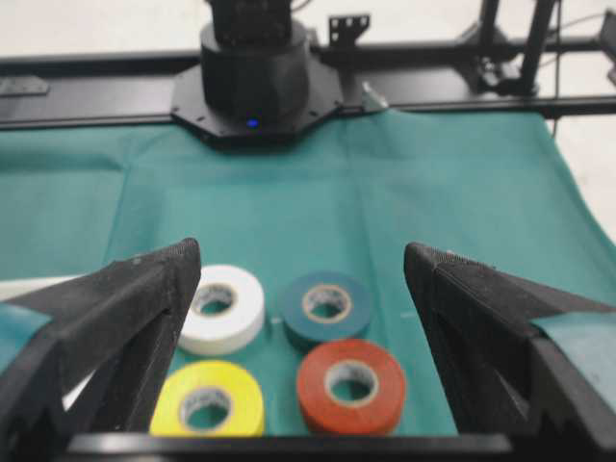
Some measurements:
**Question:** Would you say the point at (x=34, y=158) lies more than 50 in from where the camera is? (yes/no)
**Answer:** no

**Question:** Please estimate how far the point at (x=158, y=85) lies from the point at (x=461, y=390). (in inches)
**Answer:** 29.8 in

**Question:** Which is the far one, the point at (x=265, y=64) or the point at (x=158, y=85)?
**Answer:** the point at (x=158, y=85)

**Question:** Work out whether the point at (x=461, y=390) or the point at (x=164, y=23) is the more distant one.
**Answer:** the point at (x=164, y=23)

